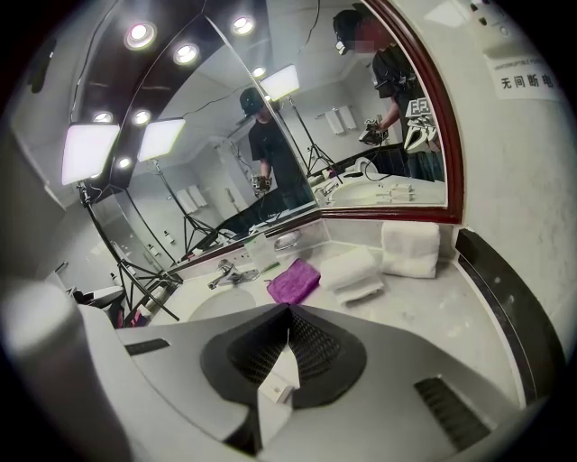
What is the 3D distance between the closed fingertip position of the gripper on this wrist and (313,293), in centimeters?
27.1

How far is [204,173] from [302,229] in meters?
2.294

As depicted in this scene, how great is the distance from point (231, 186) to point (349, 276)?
7.300 ft

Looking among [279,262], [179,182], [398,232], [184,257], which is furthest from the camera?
[179,182]

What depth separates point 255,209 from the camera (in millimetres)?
2315

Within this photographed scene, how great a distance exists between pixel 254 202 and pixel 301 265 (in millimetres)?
2136

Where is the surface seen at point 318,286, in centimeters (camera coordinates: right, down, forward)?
(7.9, 14.5, 35.8)

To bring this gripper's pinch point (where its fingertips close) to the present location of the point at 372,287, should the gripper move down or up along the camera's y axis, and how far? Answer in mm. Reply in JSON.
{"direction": "down", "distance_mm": 61}

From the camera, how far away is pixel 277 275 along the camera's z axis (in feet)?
1.600

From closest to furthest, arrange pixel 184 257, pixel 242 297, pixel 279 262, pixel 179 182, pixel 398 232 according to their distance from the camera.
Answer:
pixel 398 232 < pixel 242 297 < pixel 279 262 < pixel 184 257 < pixel 179 182

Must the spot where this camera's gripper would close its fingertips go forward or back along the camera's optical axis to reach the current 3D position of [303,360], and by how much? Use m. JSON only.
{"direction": "back", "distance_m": 0.031}

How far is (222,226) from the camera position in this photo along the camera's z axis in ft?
7.258

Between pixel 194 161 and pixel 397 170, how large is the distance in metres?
3.201

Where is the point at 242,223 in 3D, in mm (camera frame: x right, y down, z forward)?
(-834, -185, 2323)

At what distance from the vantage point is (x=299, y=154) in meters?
1.914

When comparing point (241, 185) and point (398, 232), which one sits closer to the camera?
point (398, 232)

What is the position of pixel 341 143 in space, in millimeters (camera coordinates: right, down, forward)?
(778, -1385, 1777)

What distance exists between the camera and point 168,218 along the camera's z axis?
1395mm

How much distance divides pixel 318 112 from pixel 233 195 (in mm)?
1843

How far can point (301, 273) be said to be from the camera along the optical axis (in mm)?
414

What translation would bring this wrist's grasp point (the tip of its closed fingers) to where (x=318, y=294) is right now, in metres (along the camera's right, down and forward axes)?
(0.082, 0.106, 0.229)

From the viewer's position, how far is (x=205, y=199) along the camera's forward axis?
1978 millimetres

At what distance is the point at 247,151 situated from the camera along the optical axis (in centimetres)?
221.1

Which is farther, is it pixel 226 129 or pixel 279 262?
pixel 226 129

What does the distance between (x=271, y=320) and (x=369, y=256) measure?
25.9 centimetres

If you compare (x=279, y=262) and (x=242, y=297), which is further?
(x=279, y=262)

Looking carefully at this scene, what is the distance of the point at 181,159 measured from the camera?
1684 mm
